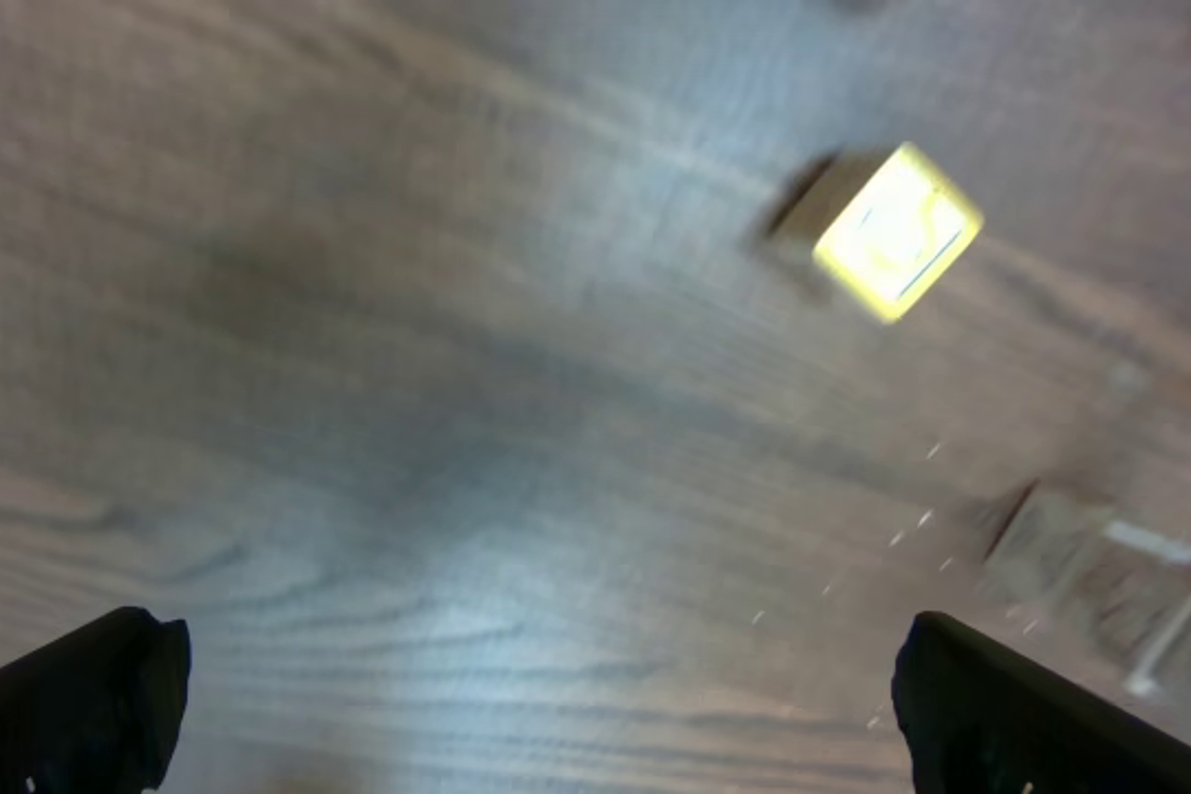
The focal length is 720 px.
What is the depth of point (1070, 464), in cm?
22.4
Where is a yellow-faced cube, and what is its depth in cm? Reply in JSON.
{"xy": [881, 221], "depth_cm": 17.1}
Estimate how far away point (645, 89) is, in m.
0.189
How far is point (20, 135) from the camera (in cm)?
18.9
